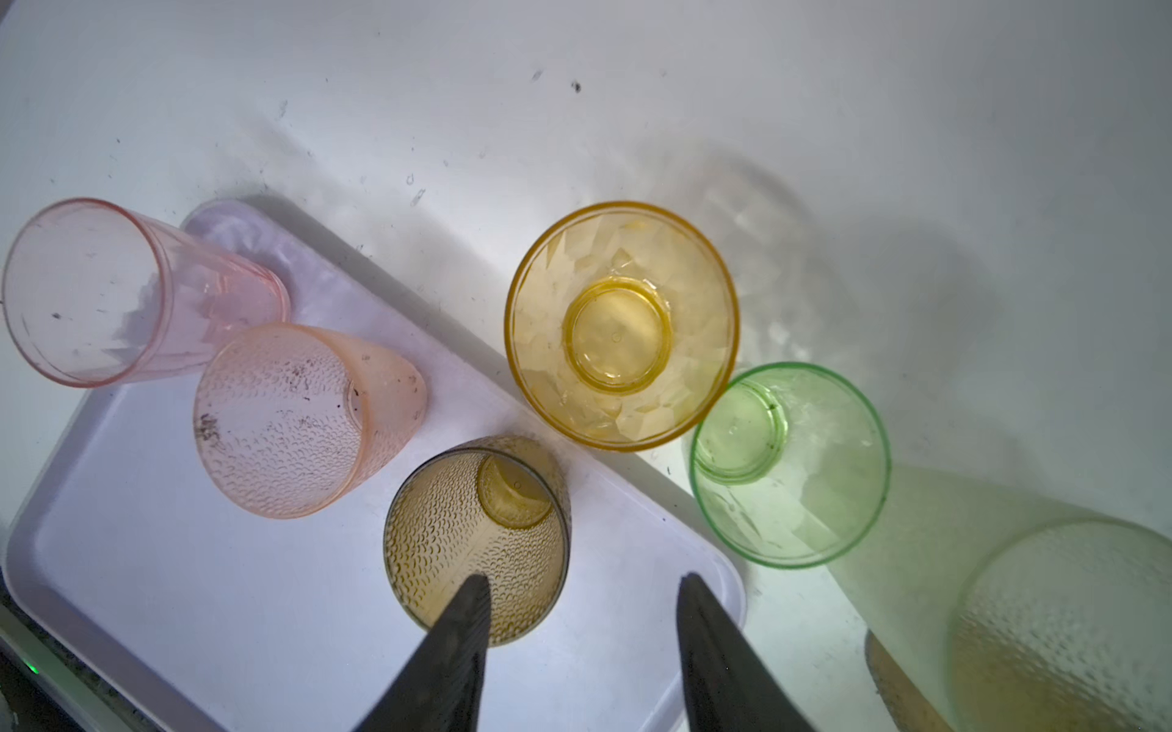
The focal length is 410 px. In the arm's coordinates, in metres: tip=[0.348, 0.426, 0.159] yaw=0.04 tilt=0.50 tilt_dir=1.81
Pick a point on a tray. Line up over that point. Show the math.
Tray: pixel (238, 618)
Going straight down, the gripper lands at: (607, 459)
Gap right in the image ≈ -0.224 m
Gap up in the image ≈ -0.094 m
Image right, in the arm's axes = (cos(yaw), sin(yaw)) = (cos(0.04), sin(0.04)) = (0.999, 0.040)
Image up, in the arm's axes = (-sin(yaw), cos(yaw)) = (-0.040, 0.999)
Move = gap right × image right + gap up × image up = -0.224 × (0.999, 0.040) + (-0.094) × (-0.040, 0.999) = (-0.220, -0.103) m
Target = tip + move = (0.348, 0.426) + (-0.220, -0.103) = (0.128, 0.323) m
Distance to move = √((-0.220)² + (-0.103)²) = 0.243 m
Lined up before the move (within 0.02 m)? 0.243 ≥ 0.02, so no
